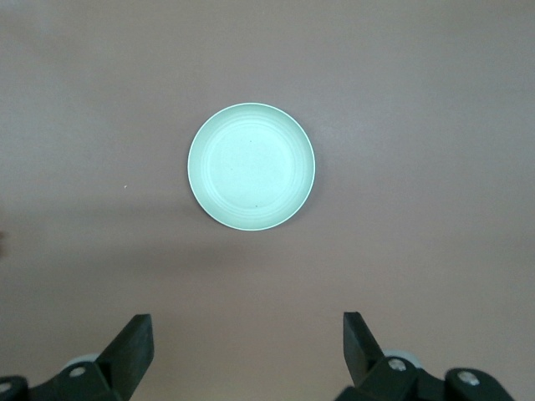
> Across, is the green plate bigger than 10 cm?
yes
